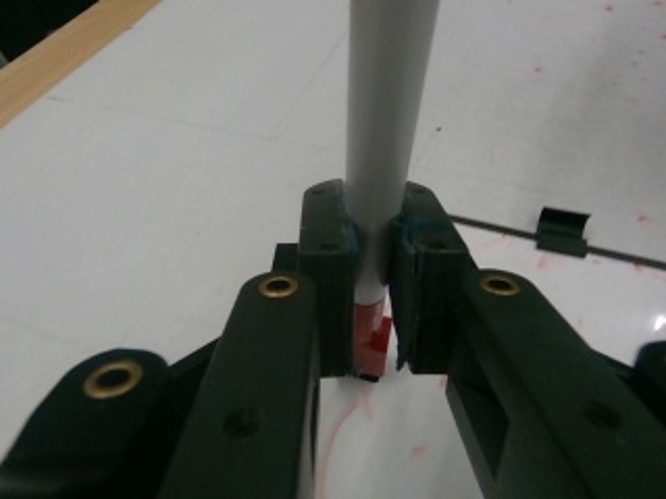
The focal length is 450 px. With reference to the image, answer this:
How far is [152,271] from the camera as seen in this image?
0.581 ft

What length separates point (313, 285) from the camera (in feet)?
0.25

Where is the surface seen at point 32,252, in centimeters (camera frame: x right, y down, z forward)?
(-12.6, 0.1, 19.1)

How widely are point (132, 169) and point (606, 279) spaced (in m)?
0.21

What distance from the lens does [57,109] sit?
25.8 centimetres

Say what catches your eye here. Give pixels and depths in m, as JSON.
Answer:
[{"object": "grey-barrelled marker", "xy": [390, 136], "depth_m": 0.080}]

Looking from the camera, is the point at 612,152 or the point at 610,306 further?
the point at 612,152

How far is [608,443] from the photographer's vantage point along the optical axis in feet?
0.15

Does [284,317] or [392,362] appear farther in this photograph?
[392,362]

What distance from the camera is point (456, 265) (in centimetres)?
8.2

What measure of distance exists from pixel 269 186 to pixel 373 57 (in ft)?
0.44

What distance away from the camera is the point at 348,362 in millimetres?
86

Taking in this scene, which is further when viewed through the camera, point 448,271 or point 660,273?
point 660,273

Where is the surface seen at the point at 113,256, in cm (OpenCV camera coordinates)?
(-8.9, 0.3, 18.4)

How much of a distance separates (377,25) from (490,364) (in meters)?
0.05

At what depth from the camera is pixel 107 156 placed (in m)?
0.23

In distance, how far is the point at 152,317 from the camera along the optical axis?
164mm

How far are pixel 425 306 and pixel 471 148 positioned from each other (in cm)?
13.6
